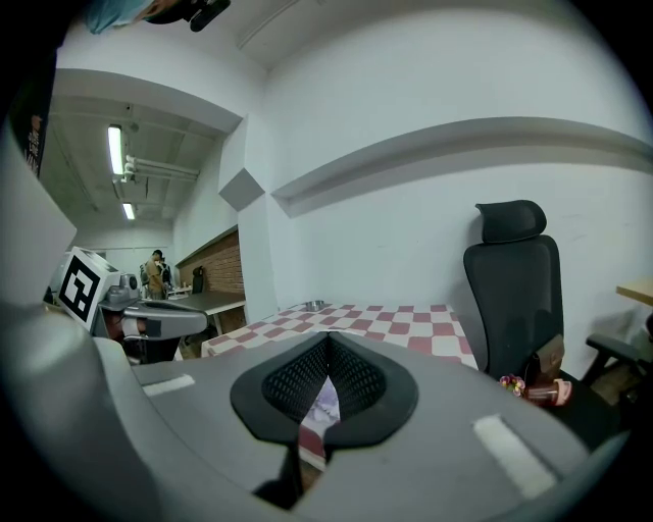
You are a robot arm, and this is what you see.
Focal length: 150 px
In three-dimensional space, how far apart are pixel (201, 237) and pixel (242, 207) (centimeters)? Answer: approximately 146.4 centimeters
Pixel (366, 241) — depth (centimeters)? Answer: approximately 77.7 centimeters
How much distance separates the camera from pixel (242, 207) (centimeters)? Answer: approximately 108.2 centimeters
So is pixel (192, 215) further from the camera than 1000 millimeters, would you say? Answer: yes
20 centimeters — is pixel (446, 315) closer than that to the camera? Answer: no
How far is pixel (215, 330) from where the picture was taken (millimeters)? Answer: approximately 2079 millimeters
